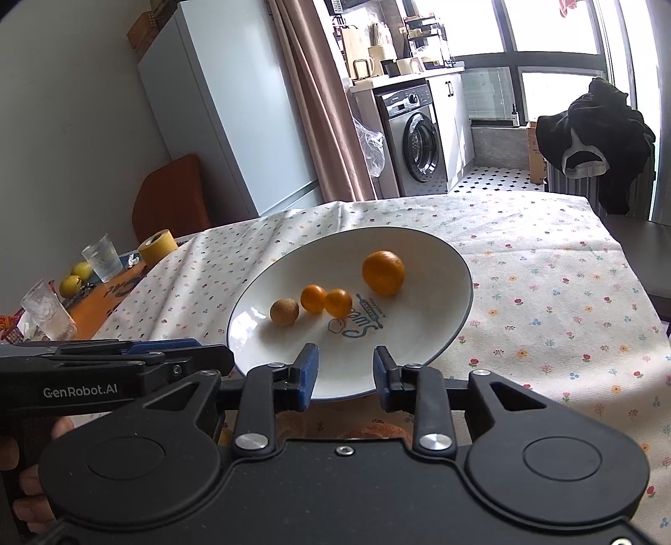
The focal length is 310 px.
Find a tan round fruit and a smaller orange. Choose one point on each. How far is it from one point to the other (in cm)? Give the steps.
Tan round fruit: at (285, 309), depth ≈ 28.0 cm
Smaller orange: at (313, 296), depth ≈ 28.0 cm
Gap across the image ≈ 2.9 cm
Depth gap = 28.0 - 28.0 = 0.0 cm
Total distance = sqrt(gap across the image^2 + depth gap^2) = sqrt(2.9^2 + 0.0^2) = 2.9 cm
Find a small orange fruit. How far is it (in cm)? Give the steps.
Pixel: (383, 269)
Opposite edges: (365, 260), (402, 284)
Size in pixels = sqrt((402 - 365)^2 + (284 - 260)^2) = 44 px
Physical size ≈ 3.9 cm
Depth = focal length * physical size / size in pixels = 310 * 3.9 / 44 = 27.5 cm
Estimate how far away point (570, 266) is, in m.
0.25
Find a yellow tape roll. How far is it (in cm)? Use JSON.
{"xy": [157, 247], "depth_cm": 53.6}
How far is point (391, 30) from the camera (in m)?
2.10
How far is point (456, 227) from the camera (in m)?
0.36
